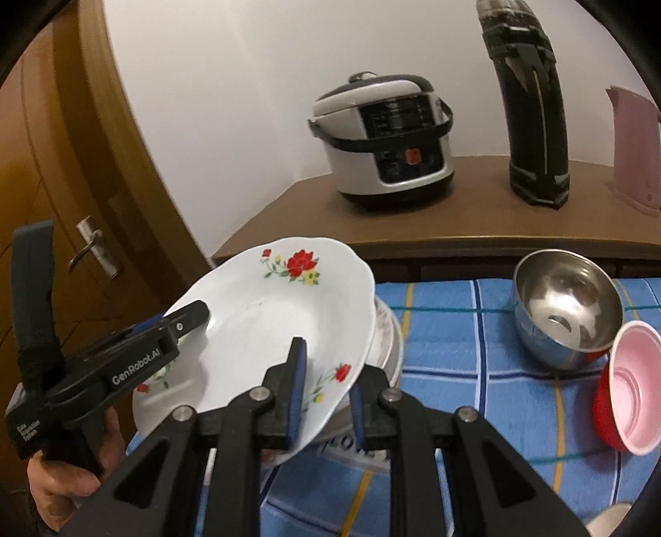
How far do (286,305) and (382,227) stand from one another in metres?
0.218

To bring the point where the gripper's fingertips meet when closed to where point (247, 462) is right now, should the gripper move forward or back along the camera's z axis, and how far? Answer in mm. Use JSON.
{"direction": "back", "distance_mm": 79}

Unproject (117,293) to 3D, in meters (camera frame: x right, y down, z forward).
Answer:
(-0.478, 0.027, 0.443)

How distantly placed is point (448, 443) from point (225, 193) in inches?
21.89

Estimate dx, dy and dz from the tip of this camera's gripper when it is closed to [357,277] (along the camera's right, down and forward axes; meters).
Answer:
(0.017, -0.039, 0.005)

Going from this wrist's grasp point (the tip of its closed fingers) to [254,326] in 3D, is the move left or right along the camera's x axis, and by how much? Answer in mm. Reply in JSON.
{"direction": "left", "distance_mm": 49}

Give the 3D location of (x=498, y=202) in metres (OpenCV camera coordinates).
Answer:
(0.264, -0.120, 0.298)

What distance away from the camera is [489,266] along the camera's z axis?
10.78 inches

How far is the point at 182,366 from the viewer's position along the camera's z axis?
0.155 m

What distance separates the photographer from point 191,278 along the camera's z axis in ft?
1.388

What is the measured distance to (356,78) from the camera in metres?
0.272

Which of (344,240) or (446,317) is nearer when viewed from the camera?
(446,317)

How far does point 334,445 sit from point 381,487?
5.5 centimetres

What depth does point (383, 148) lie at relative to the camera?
29.4 centimetres

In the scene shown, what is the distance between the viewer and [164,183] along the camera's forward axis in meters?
0.356

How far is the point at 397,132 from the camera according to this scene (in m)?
0.280

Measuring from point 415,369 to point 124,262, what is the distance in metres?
0.621

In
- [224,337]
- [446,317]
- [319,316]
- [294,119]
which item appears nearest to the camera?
[319,316]

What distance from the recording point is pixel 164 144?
1.126 ft

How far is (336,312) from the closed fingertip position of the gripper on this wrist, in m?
0.022

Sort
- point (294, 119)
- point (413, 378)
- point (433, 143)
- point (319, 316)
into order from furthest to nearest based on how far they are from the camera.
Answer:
point (294, 119)
point (433, 143)
point (413, 378)
point (319, 316)

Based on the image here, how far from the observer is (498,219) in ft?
0.881

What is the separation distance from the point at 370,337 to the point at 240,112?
2.116 feet

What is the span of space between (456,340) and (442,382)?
0.047 metres

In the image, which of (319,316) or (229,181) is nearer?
(319,316)

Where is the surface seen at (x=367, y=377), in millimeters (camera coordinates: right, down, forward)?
(17, 36, 91)

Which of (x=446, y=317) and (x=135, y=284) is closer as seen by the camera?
(x=446, y=317)
